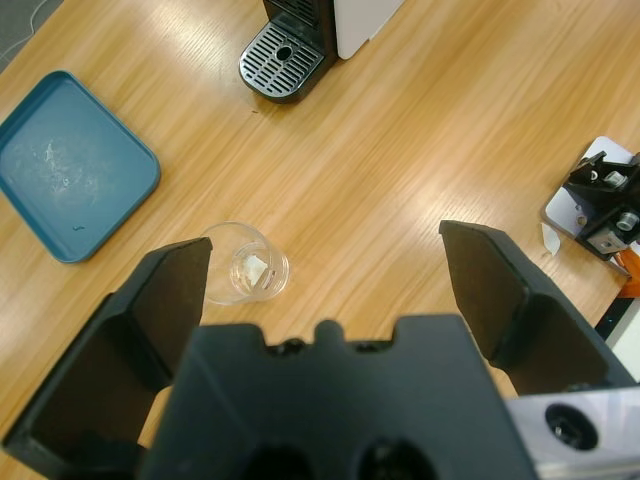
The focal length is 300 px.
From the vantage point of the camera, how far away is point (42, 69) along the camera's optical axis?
0.40 m

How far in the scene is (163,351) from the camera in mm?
84

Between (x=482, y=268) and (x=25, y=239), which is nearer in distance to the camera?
(x=482, y=268)

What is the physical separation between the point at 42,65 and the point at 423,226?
563 mm

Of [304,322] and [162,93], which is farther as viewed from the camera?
[162,93]

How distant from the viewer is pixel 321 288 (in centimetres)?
32.4

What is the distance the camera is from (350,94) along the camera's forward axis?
34.8 centimetres

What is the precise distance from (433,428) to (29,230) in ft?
1.68

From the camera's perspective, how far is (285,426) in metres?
0.04

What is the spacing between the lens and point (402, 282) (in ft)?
1.04

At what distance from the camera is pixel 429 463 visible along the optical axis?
0.125 ft

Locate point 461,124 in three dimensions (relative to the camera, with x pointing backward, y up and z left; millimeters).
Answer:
(-330, 150, -150)

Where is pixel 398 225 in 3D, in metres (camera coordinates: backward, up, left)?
(-0.324, 0.037, -0.078)

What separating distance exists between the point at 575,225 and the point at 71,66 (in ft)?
2.13

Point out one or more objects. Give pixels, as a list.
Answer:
- clear glass cup (247, 264)

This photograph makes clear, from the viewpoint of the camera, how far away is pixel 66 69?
393 millimetres

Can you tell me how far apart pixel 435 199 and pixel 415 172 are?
1.47 inches
